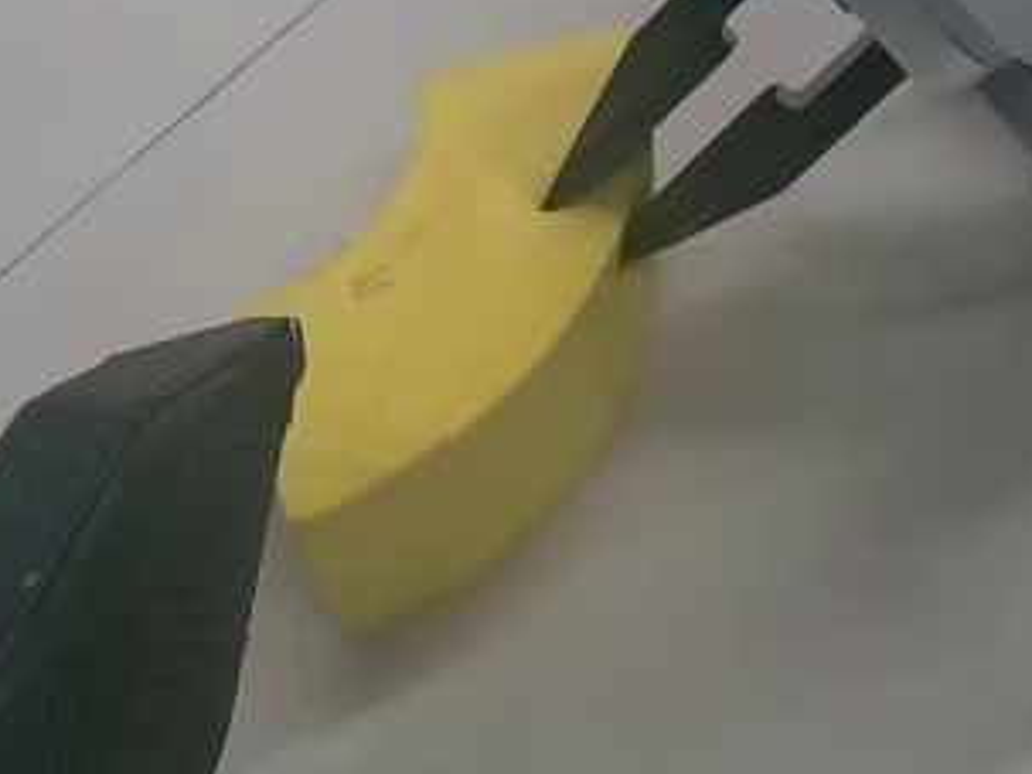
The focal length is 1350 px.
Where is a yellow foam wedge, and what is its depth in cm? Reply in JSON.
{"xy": [444, 335], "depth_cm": 25.1}
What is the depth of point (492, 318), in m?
0.252
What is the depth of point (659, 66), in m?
0.258
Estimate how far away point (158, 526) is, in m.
0.075
